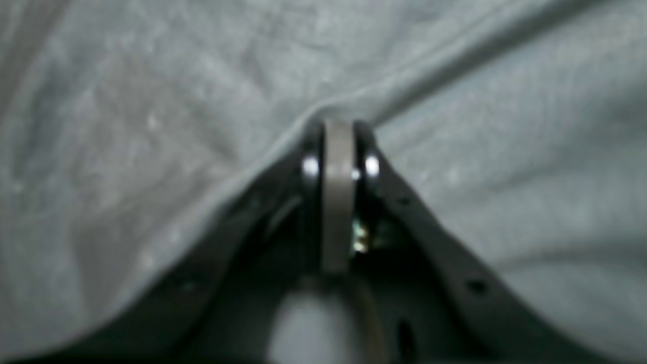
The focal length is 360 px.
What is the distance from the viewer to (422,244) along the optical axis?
0.237 ft

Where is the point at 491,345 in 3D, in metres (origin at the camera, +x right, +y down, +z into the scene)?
(0.024, 0.023, 0.052)

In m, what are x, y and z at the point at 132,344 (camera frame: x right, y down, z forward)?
(-0.026, 0.022, 0.051)

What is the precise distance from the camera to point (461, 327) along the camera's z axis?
0.188 feet

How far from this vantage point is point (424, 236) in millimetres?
75

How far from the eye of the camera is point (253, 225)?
0.258 feet

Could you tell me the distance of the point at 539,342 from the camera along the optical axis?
0.174 ft

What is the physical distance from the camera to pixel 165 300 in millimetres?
60

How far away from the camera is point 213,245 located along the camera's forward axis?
0.237 feet

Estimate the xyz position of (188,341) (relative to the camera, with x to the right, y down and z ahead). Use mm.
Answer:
(-19, 23, 54)

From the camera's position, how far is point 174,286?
6.2cm

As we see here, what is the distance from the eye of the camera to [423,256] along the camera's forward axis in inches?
2.76
